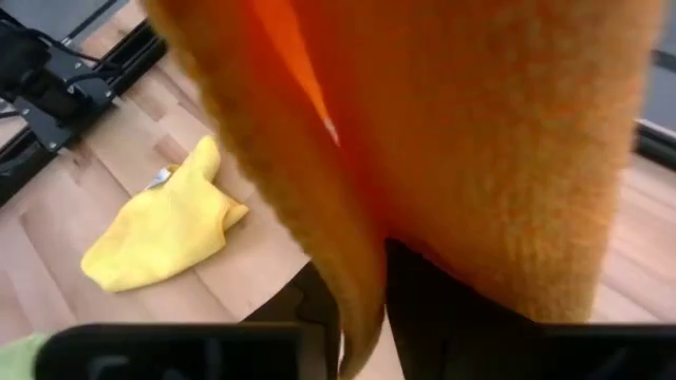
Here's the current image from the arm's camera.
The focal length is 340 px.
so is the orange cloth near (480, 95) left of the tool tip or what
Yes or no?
no
